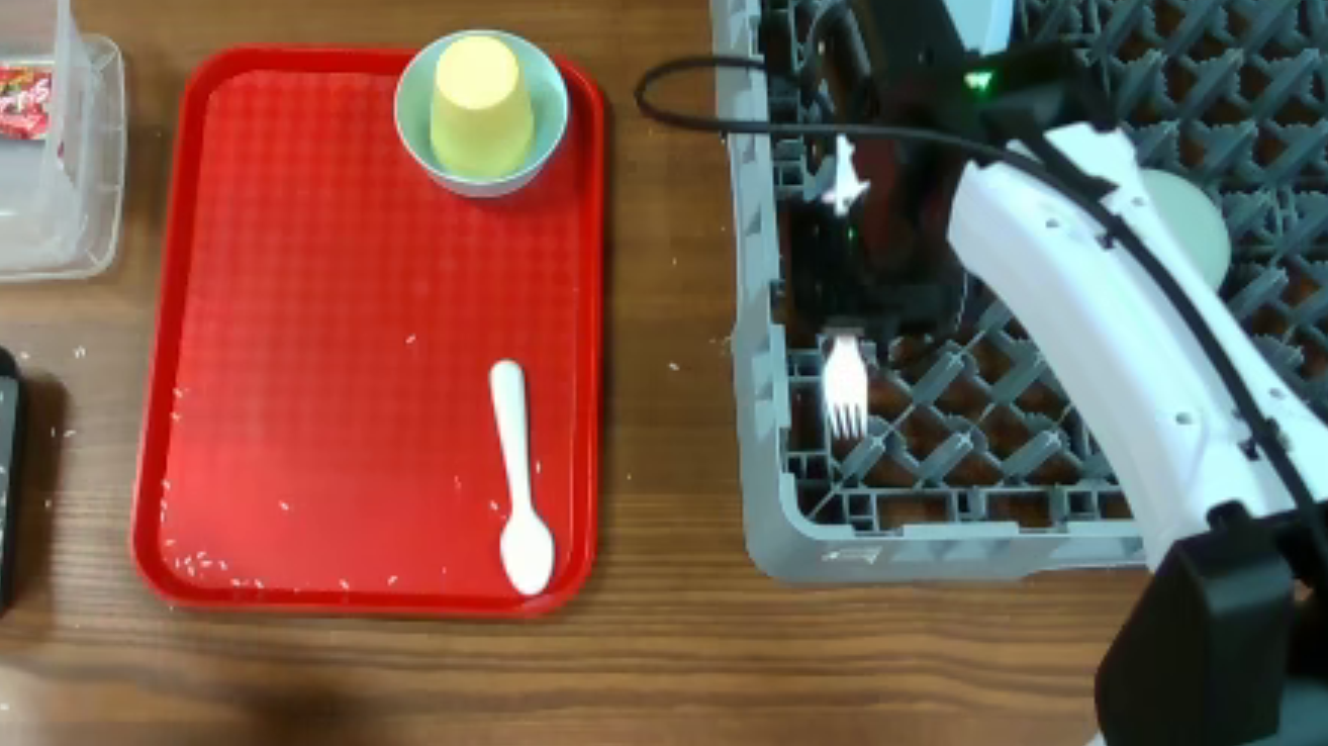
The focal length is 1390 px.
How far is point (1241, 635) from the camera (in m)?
0.427
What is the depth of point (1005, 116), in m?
0.547
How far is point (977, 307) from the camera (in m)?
0.727
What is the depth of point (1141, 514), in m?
0.484
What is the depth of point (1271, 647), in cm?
43.2
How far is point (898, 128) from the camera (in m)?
0.566
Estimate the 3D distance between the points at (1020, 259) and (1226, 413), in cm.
10.1
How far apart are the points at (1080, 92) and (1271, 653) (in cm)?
23.3
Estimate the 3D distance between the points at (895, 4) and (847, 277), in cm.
14.5
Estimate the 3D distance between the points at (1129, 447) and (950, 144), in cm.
13.8
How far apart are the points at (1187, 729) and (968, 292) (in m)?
0.323
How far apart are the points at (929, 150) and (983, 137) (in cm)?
2.9
